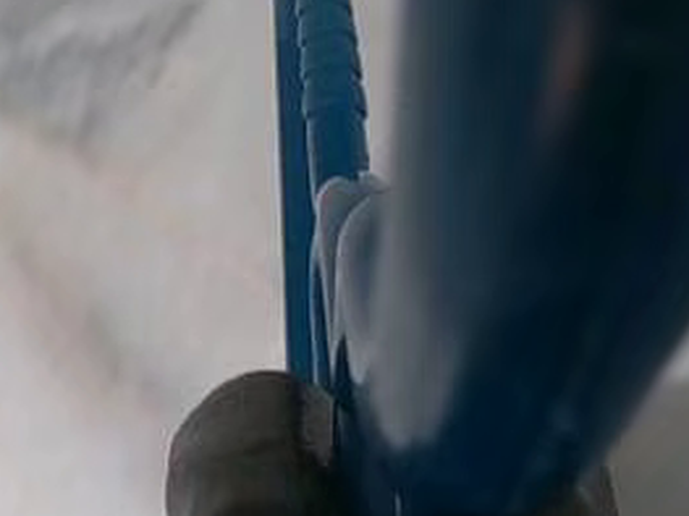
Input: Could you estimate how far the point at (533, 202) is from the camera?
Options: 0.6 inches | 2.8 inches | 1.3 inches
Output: 2.8 inches
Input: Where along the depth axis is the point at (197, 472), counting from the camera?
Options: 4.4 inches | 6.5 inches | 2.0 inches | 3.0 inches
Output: 3.0 inches
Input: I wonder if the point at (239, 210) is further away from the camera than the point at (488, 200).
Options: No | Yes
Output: Yes
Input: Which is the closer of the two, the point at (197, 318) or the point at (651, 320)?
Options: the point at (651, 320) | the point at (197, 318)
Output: the point at (651, 320)
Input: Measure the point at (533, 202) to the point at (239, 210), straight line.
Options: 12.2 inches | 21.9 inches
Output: 21.9 inches
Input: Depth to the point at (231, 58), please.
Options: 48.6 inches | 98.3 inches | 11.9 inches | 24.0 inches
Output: 24.0 inches
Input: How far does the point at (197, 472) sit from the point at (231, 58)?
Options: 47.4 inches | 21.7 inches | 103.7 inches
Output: 21.7 inches
